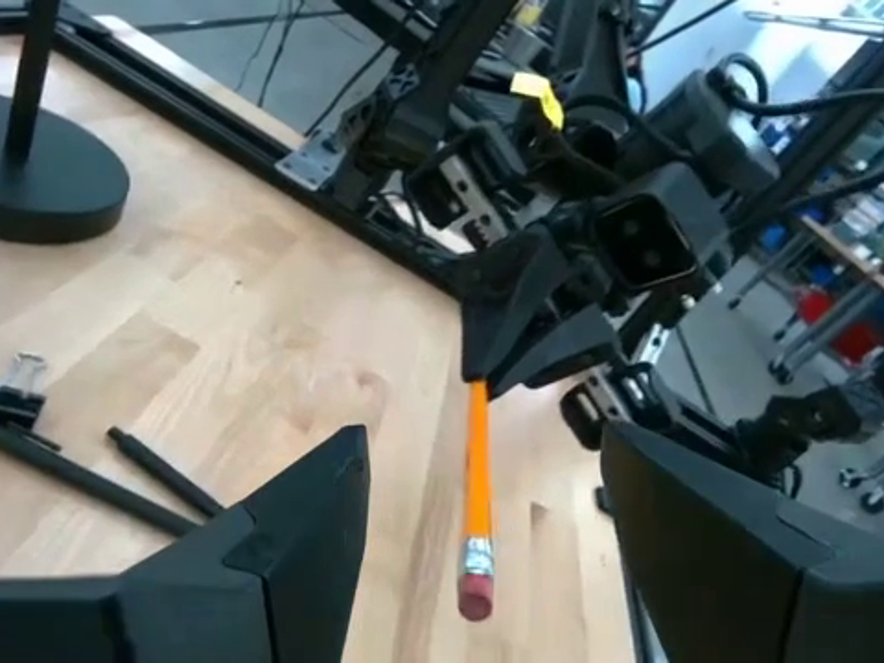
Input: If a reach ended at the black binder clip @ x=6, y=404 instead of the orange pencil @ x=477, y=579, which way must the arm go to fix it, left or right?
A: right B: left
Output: A: right
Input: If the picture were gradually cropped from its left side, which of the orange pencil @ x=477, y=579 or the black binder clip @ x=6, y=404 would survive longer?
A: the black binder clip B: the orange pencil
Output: B: the orange pencil
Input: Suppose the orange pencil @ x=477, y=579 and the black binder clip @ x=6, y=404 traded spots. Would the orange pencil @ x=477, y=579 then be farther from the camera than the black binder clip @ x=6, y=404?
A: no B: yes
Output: B: yes
